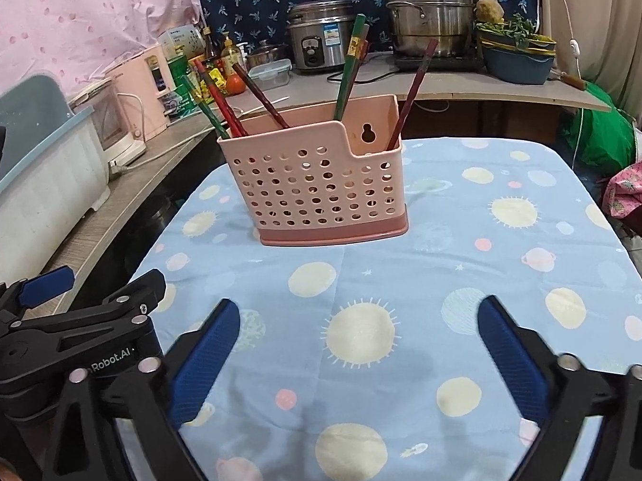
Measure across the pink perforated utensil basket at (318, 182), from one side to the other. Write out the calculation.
True size ~ 15.9 cm
Opposite edges: (304, 106), (326, 244)
Size in pixels = sqrt((326 - 304)**2 + (244 - 106)**2) = 140 px
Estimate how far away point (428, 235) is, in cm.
32.8
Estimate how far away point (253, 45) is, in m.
1.10
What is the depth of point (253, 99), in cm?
79.6
